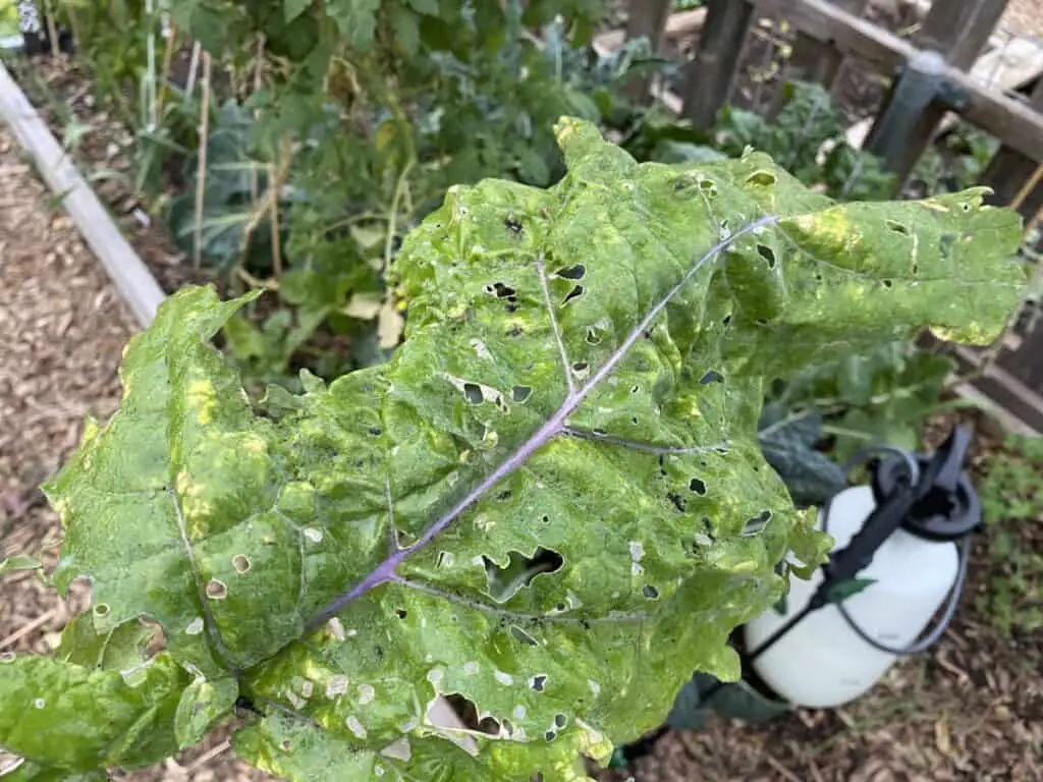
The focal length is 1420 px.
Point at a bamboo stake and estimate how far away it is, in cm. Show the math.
Position in the image: (203, 158)
Opposite edges: (197, 268), (209, 53)
Span in pixels = √((209 − 197)² + (268 − 53)²) = 215 px
Actual span ≈ 29.3 cm
Depth = focal length × actual span / span in pixels = 1420 × 29.3 / 215 = 193.5 cm
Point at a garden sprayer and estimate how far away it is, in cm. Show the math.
Position in the image: (855, 594)
Opposite edges: (622, 763), (970, 431)
Span in pixels = √((970 − 622)² + (763 − 431)²) = 481 px
Actual span ≈ 50.9 cm
Depth = focal length × actual span / span in pixels = 1420 × 50.9 / 481 = 150.3 cm
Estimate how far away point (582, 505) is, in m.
1.050
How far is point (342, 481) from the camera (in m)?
1.032
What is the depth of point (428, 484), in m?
1.044
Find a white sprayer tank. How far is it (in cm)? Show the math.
Position in the image: (873, 609)
Opposite edges: (779, 696), (923, 538)
Span in pixels = √((923 − 779)² + (696 − 538)²) = 214 px
Actual span ≈ 23.5 cm
Depth = focal length × actual span / span in pixels = 1420 × 23.5 / 214 = 155.9 cm
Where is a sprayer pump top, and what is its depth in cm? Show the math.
Position in the image: (935, 490)
Opposite edges: (915, 453), (961, 537)
Span in pixels = √((961 − 915)² + (537 − 453)²) = 96 px
Actual span ≈ 9.1 cm
Depth = focal length × actual span / span in pixels = 1420 × 9.1 / 96 = 134.6 cm
